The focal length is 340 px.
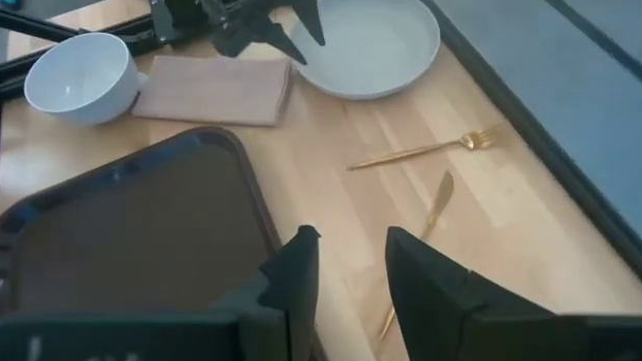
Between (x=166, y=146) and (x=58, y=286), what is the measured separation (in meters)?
0.220

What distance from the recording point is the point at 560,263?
1.207 feet

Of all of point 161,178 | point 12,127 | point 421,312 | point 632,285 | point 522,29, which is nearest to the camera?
point 421,312

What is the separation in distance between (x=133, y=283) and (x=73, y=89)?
1.109 ft

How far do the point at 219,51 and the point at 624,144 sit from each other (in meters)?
1.733

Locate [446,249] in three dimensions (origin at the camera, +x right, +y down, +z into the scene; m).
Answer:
(0.147, 0.080, 0.389)

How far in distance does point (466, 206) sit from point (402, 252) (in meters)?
0.360

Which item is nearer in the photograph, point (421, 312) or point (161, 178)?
point (421, 312)

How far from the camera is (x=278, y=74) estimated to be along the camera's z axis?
0.531m

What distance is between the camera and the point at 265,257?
0.402 metres

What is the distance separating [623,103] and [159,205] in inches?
76.36

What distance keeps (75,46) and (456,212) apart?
0.610 m

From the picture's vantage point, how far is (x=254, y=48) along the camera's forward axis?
563 mm

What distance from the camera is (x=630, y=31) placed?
169.4 cm

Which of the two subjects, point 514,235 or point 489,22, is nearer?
point 514,235

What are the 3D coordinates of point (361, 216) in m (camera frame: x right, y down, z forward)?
(0.051, 0.044, 0.417)

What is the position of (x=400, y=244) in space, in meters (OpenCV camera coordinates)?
(0.021, 0.017, 0.088)

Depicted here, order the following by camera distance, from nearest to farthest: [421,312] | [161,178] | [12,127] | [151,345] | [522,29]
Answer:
[151,345] → [421,312] → [161,178] → [12,127] → [522,29]

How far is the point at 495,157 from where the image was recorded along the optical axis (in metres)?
0.432

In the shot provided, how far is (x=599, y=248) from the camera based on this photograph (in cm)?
37.1

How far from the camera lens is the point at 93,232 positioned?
0.445 meters

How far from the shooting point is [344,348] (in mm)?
355

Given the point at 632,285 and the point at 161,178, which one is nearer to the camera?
the point at 632,285
